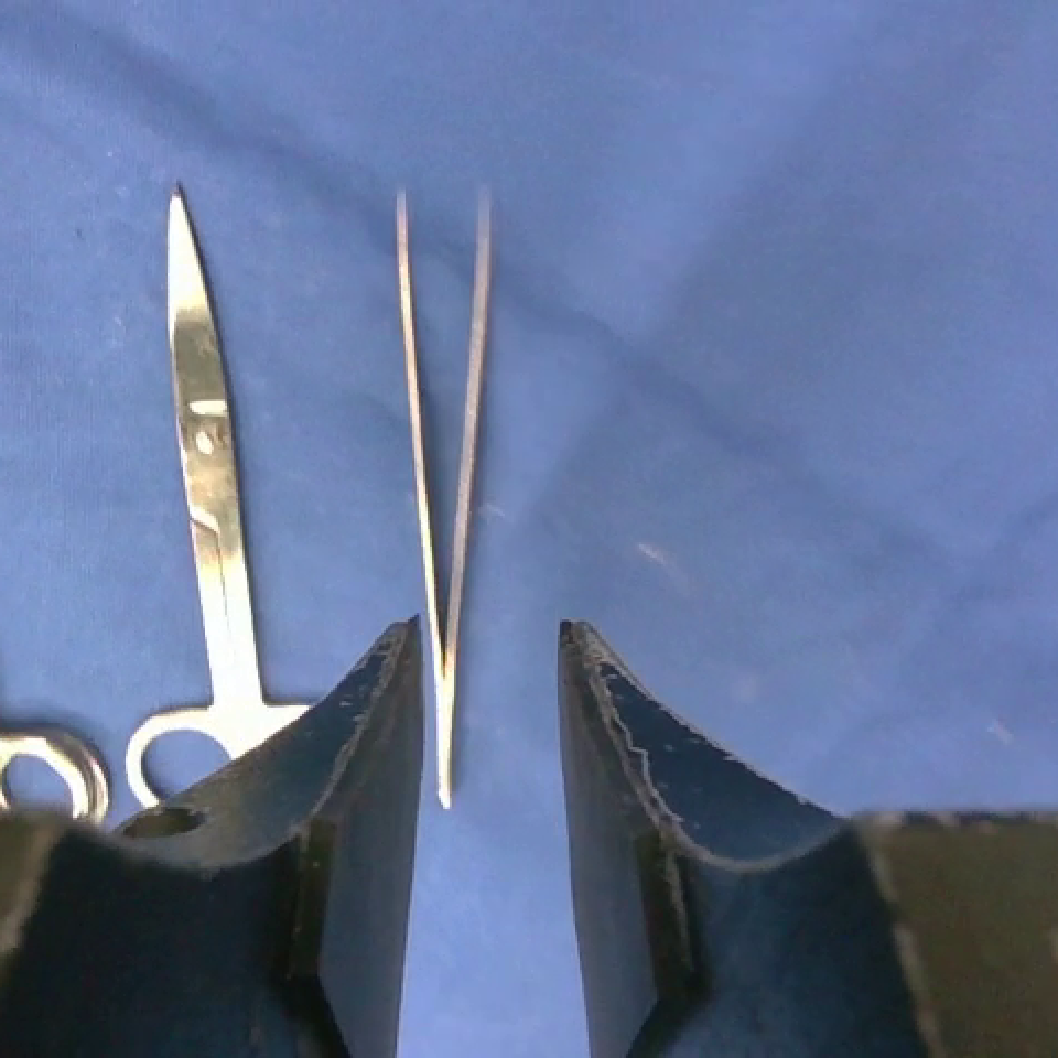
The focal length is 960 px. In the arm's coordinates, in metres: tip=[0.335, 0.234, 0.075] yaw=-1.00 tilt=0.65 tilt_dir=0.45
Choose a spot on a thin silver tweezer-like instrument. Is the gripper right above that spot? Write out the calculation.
Thin silver tweezer-like instrument: pixel (444, 629)
Going straight down, the gripper lands at: (470, 550)
Offset right in the image ≈ -0.006 m
Offset up in the image ≈ -0.018 m
Image right, in the arm's axes = (cos(yaw), sin(yaw)) = (cos(-1.00), sin(-1.00)) = (0.540, -0.841)
Image up, in the arm's axes = (-sin(yaw), cos(yaw)) = (0.841, 0.540)
Move = offset right × image right + offset up × image up = -0.006 × (0.540, -0.841) + (-0.018) × (0.841, 0.540) = (-0.018, -0.005) m
Target = tip + move = (0.335, 0.234) + (-0.018, -0.005) = (0.317, 0.229) m
Length of the move = √((-0.018)² + (-0.005)²) = 0.019 m
Lined up (within 0.02 m)? 0.019 < 0.02, so yes
